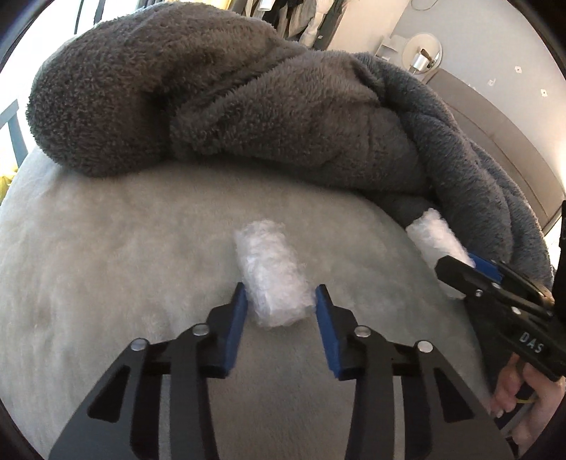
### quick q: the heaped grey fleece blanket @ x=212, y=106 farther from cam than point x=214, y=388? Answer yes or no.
Yes.

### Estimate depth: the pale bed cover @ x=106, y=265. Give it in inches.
3.6 inches.

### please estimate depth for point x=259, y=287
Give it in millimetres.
106 millimetres.

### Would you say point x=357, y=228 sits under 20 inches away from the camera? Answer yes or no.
Yes.

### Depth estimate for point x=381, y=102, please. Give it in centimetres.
19.3 centimetres.

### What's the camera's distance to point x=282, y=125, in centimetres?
12.7 centimetres.

